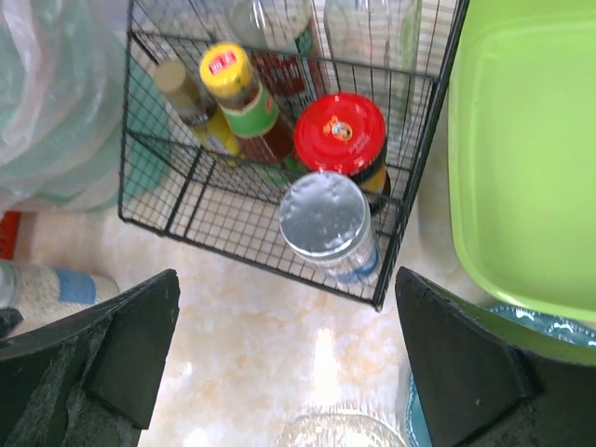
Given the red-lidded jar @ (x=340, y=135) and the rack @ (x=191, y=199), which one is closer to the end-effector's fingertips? the red-lidded jar
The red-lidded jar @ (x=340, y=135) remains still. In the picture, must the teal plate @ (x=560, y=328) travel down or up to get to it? up
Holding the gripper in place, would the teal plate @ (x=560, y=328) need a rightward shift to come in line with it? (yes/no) no
